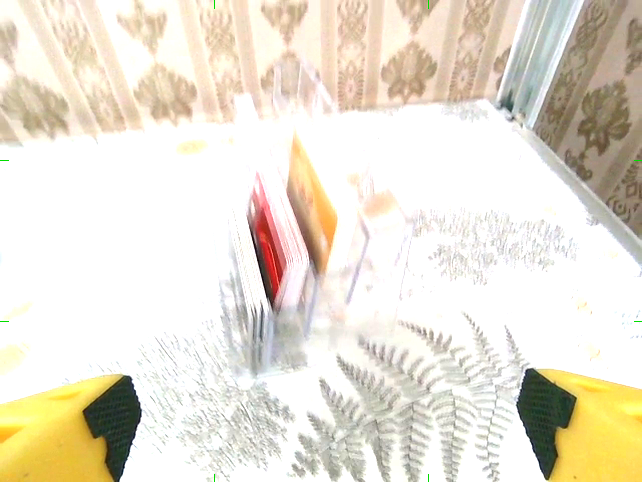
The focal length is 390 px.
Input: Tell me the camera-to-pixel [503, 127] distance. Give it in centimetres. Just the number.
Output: 41.9
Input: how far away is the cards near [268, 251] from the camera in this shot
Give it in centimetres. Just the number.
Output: 21.8
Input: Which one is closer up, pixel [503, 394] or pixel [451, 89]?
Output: pixel [503, 394]
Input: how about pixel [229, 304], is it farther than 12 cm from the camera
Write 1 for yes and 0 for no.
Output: 1
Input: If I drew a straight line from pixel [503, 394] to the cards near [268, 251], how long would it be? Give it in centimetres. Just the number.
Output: 15.7
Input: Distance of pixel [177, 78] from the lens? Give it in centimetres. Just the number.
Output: 42.7
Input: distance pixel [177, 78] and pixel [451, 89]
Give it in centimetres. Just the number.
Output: 32.5
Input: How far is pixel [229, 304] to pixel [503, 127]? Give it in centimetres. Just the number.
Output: 34.1
